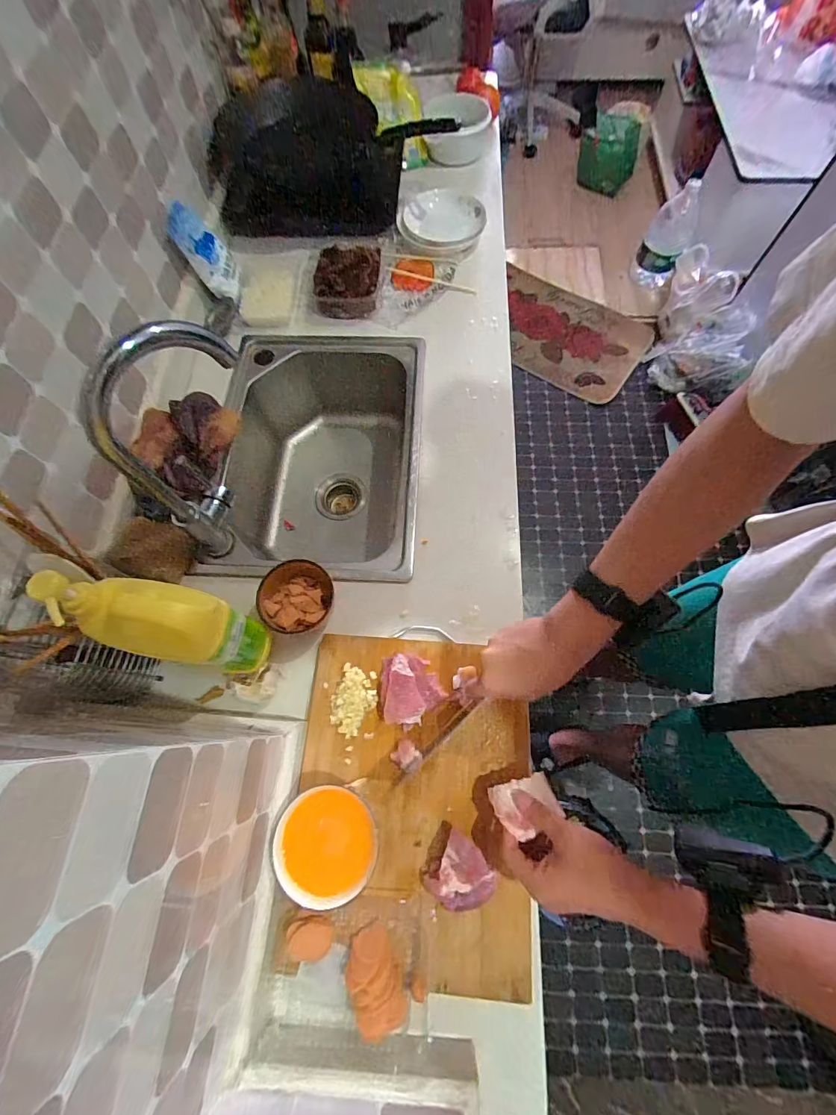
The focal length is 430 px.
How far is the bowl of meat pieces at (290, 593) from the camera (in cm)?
59.6
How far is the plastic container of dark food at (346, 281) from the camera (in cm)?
81.5
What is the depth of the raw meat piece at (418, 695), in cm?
54.5
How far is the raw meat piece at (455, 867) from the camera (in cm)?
46.7
